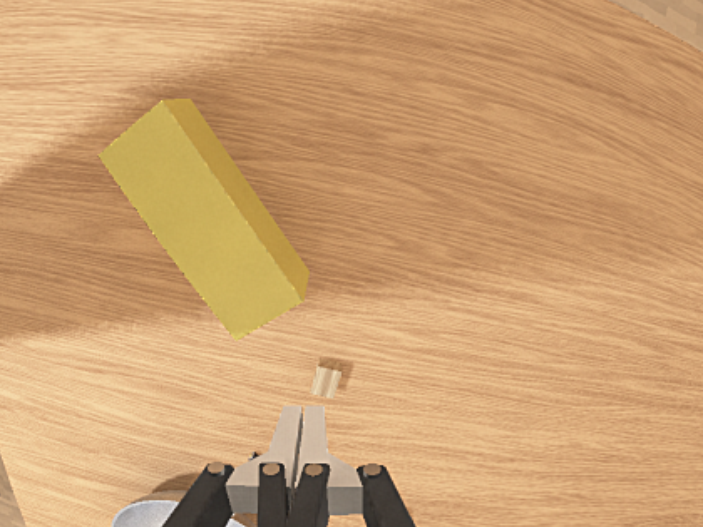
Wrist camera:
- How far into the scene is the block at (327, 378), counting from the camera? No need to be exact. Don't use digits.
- three hundred eighty-nine millimetres
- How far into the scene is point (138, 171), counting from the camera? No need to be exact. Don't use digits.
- two hundred eighty-four millimetres
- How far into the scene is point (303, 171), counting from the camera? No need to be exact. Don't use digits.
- three hundred forty-five millimetres
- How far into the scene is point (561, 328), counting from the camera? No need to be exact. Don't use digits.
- three hundred ninety-one millimetres
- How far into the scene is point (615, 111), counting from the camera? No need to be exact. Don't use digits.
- three hundred twenty-six millimetres
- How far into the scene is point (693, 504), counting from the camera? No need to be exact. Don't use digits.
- four hundred ninety-four millimetres
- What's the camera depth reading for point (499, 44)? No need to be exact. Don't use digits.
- three hundred twelve millimetres
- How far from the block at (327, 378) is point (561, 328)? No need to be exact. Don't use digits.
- two hundred eleven millimetres
